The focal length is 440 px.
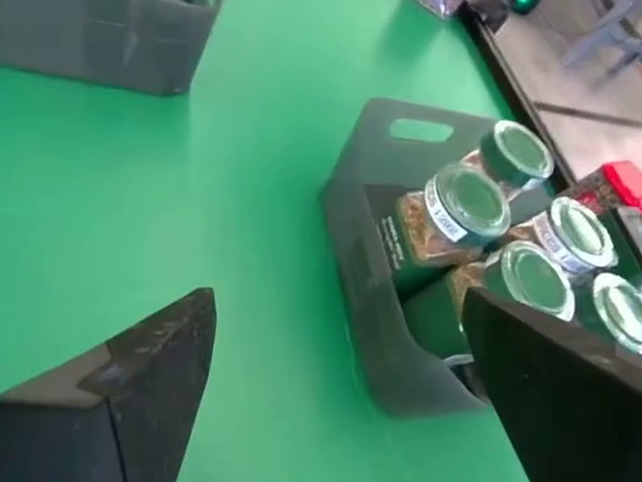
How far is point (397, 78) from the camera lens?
1.533ft

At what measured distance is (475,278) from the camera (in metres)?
0.226

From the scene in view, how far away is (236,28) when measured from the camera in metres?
0.394

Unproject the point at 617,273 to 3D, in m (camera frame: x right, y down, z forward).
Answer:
(0.225, 0.025, 0.343)

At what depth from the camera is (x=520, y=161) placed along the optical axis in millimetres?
265

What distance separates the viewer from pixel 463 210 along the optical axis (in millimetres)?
215

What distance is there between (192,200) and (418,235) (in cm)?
14.7

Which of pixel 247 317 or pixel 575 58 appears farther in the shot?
pixel 575 58

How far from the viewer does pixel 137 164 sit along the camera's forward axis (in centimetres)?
27.9

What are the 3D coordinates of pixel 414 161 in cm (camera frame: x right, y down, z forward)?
(7.3, -6.2, 34.8)

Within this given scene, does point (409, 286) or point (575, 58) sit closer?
point (409, 286)

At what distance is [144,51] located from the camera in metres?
0.269

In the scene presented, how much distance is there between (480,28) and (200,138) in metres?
0.455

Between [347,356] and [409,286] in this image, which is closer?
[409,286]

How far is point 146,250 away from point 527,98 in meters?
0.489

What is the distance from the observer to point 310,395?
0.830 ft

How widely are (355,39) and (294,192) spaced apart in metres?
0.240
